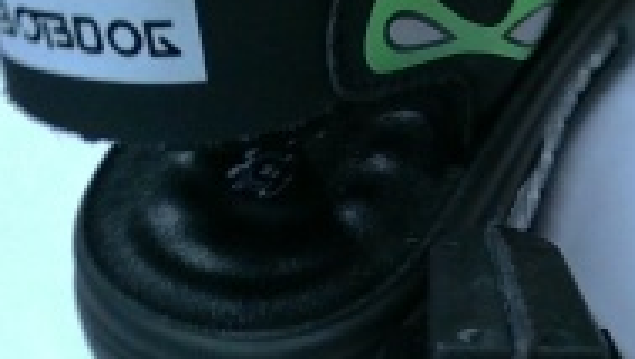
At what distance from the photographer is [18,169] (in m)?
0.176

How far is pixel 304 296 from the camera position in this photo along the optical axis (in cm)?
9.6

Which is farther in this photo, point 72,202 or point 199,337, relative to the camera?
point 72,202

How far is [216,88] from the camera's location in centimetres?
8.9

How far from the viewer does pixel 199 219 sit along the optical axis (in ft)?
0.396

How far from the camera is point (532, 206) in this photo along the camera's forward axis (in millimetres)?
129

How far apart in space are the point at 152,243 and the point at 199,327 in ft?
0.057

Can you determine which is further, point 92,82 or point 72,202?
point 72,202

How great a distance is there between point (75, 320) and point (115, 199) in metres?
0.043

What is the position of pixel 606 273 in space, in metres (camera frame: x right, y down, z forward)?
(0.053, 0.017, 0.128)

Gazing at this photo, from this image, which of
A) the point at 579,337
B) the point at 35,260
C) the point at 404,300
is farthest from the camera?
the point at 35,260

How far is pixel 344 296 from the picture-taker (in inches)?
3.65

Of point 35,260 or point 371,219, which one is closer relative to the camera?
point 371,219

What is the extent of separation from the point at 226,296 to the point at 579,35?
0.248ft

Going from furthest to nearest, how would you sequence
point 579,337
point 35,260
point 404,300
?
point 35,260
point 404,300
point 579,337

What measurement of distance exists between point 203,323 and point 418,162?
0.041 m

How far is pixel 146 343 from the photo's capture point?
116 mm

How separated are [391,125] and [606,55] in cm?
7.2

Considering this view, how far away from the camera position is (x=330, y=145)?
0.374 ft

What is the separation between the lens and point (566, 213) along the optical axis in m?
0.138

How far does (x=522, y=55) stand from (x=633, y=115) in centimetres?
5.6

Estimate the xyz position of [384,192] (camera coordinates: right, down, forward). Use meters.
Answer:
(0.009, 0.002, 0.100)

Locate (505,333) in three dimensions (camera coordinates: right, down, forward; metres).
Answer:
(0.020, 0.016, 0.074)
